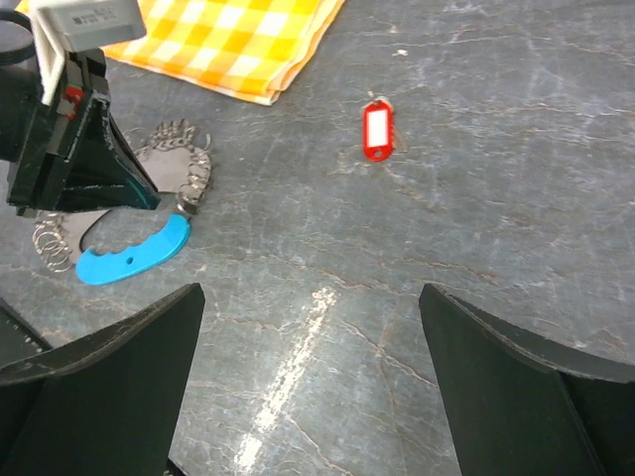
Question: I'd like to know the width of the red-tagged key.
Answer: Approximately 2.2 centimetres.

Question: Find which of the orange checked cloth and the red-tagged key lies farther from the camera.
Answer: I think the orange checked cloth.

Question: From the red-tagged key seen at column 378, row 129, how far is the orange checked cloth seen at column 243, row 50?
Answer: Approximately 16.1 centimetres.

